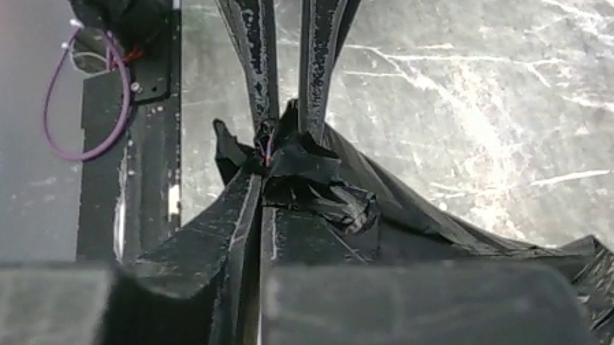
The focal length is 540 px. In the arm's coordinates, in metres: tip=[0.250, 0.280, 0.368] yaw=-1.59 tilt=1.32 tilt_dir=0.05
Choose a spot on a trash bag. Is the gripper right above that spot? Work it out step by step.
Trash bag: at (293, 164)
Going straight down, the gripper lands at: (398, 296)
Offset right in the image: about 0.010 m, ignoring height (the point only appears left of the landing spot because of the viewpoint)
Offset up in the image: about -0.003 m
Image right, in the arm's axes = (cos(yaw), sin(yaw)) = (cos(-1.59), sin(-1.59)) = (-0.019, -1.000)
Image up, in the arm's axes = (-sin(yaw), cos(yaw)) = (1.000, -0.019)
Move = offset right * image right + offset up * image up = 0.010 * (-0.019, -1.000) + (-0.003) * (1.000, -0.019) = (-0.003, -0.010) m
New position = tip + move = (0.250, 0.280) + (-0.003, -0.010) = (0.247, 0.270) m
Length of the move = sqrt((-0.003)^2 + (-0.010)^2) = 0.010 m
Lined up (within 0.02 m)? 0.010 < 0.02, so yes
